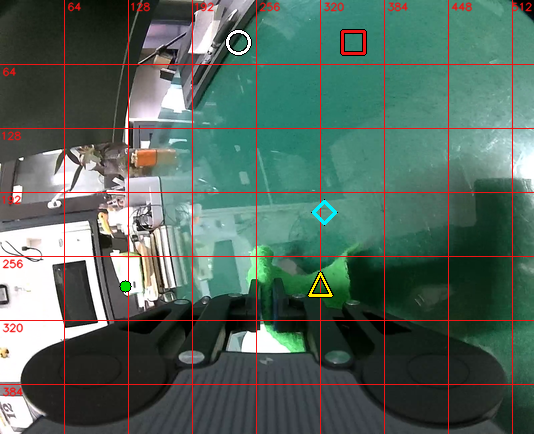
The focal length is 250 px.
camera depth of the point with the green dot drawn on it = 54.6 cm
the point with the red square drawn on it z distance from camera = 12.7 cm
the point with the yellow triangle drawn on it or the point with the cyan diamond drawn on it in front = The point with the yellow triangle drawn on it
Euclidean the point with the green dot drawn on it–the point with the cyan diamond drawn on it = 56.4 cm
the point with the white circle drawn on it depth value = 23.6 cm
